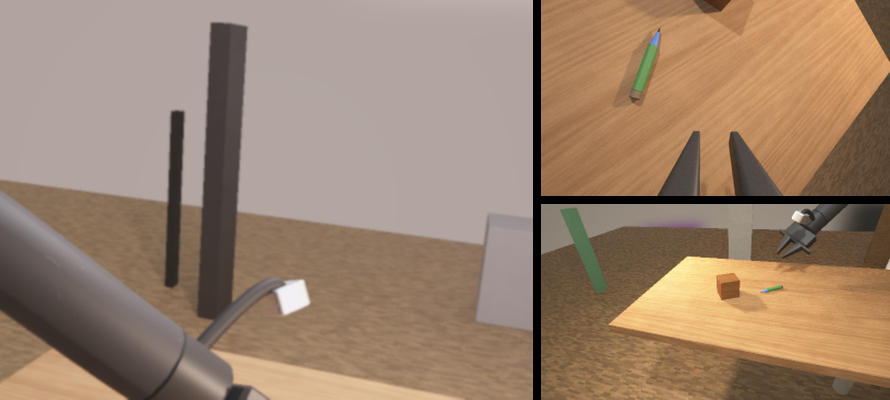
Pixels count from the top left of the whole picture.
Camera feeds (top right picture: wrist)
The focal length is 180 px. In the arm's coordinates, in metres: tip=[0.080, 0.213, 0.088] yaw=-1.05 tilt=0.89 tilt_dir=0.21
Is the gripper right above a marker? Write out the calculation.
Marker: pixel (645, 68)
Going straight down, the gripper lands at: (679, 129)
Error right in the image ≈ -0.042 m
Error up in the image ≈ 0.065 m
Image right, in the arm's axes = (cos(yaw), sin(yaw)) = (cos(-1.05), sin(-1.05)) = (0.498, -0.867)
Image up, in the arm's axes = (-sin(yaw), cos(yaw)) = (0.867, 0.498)
Move = error right × image right + error up × image up = -0.042 × (0.498, -0.867) + 0.065 × (0.867, 0.498) = (0.035, 0.069) m
Target = tip + move = (0.080, 0.213) + (0.035, 0.069) = (0.115, 0.282) m
Distance to move = √(0.035² + 0.069²) = 0.077 m
Lined up (within 0.02 m)? 0.077 ≥ 0.02, so no
